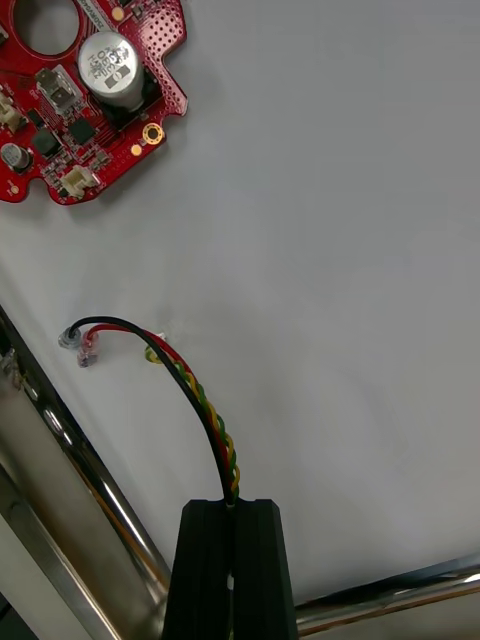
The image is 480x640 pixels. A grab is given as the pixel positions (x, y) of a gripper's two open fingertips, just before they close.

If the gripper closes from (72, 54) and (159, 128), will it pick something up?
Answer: Yes

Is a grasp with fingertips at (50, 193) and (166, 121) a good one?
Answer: No

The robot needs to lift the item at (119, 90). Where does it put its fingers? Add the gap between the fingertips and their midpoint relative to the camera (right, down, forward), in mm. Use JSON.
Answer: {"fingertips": [[64, 121], [181, 44]], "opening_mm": 40, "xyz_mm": [-31, -68, 112]}

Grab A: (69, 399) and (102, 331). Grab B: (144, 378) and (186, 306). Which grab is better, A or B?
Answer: B

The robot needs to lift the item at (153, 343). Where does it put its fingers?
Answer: [[146, 376], [183, 308]]

